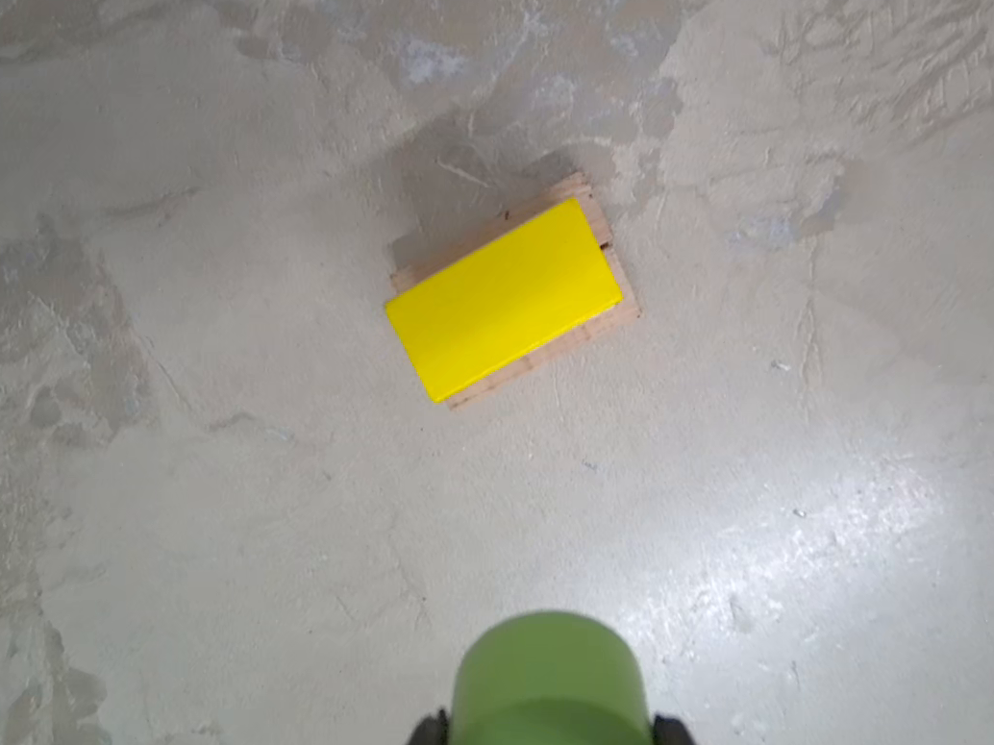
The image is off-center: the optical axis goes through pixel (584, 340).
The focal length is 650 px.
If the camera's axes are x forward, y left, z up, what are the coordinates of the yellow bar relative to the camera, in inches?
7.0, 0.2, 0.4
